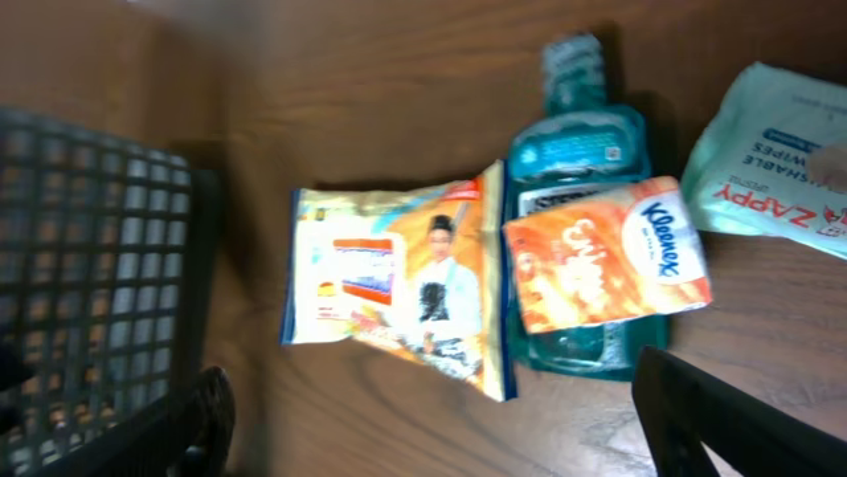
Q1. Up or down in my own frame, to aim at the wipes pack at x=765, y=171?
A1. up

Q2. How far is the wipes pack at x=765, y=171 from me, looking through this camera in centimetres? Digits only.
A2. 16.5

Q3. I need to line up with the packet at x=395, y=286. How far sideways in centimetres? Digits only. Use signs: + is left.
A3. +1.6

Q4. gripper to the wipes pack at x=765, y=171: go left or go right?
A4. right

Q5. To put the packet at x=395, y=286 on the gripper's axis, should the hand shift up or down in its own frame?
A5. down

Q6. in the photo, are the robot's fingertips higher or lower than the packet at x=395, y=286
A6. Lower.

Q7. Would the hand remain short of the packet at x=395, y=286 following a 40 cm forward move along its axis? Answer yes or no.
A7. No.

